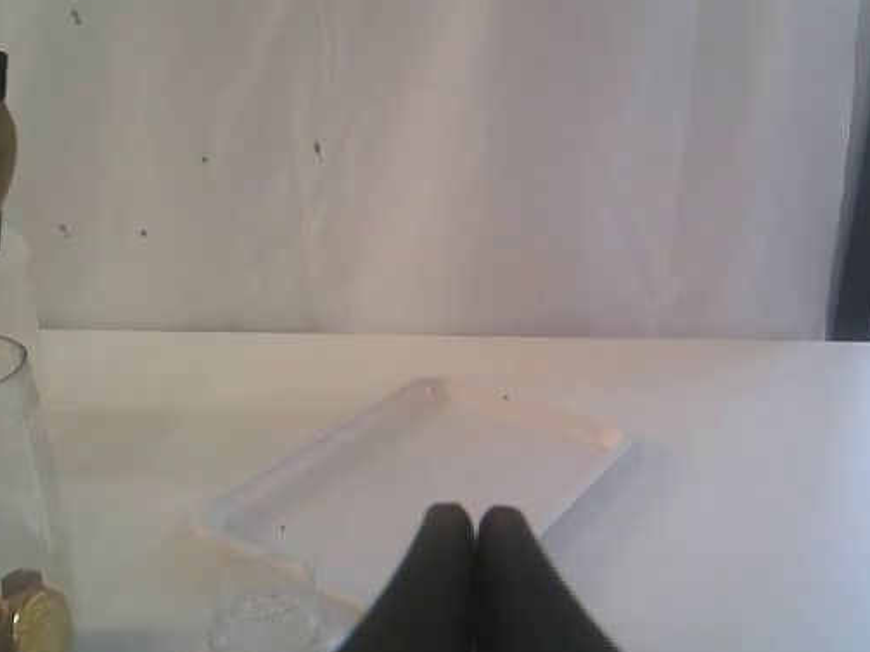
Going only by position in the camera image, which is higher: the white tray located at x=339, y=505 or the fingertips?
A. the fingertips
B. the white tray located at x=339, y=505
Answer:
B
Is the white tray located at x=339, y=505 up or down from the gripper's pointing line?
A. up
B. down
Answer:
B
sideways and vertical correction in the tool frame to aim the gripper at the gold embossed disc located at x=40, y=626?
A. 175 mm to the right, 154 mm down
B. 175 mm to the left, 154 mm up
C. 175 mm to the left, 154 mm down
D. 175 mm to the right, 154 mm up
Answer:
C
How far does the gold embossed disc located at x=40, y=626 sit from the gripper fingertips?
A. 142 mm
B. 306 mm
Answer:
B
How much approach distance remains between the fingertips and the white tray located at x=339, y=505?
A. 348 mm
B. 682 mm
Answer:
A
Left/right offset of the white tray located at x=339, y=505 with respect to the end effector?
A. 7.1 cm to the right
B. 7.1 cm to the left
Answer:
B
